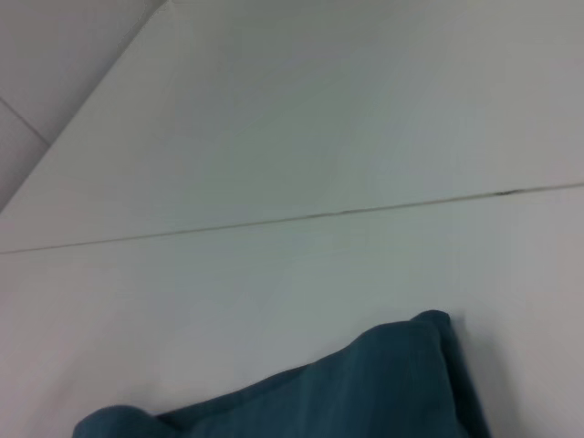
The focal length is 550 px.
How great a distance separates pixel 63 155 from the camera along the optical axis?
0.812 metres

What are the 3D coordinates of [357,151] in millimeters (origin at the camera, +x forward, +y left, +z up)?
(452, -49, 57)

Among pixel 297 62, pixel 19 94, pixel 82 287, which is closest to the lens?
pixel 82 287

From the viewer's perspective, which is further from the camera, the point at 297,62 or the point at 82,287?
the point at 297,62

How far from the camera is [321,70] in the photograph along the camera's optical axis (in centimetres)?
57.3

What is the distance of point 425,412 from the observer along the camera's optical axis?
0.260m

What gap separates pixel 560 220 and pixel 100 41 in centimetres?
88.3

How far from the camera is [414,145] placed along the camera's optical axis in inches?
16.54

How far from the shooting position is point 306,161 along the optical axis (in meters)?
0.481

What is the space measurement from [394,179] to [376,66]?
166mm

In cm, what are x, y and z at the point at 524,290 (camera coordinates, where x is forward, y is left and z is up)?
(29.5, -12.0, -3.7)

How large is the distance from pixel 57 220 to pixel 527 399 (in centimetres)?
58.1

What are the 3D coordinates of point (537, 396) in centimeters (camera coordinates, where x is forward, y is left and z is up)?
(25.7, -11.0, -8.1)

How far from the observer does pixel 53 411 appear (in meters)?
0.435

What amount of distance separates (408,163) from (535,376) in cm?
18.9

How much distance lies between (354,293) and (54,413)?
26.0 cm

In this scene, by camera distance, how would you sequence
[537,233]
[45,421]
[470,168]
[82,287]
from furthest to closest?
[82,287] > [45,421] > [470,168] > [537,233]

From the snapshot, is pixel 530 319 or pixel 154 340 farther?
pixel 154 340

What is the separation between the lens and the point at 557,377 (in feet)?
0.846

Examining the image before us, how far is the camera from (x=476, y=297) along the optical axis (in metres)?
0.306

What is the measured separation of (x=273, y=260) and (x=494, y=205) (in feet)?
0.532

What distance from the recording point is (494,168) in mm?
364

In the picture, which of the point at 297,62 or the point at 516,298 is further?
the point at 297,62
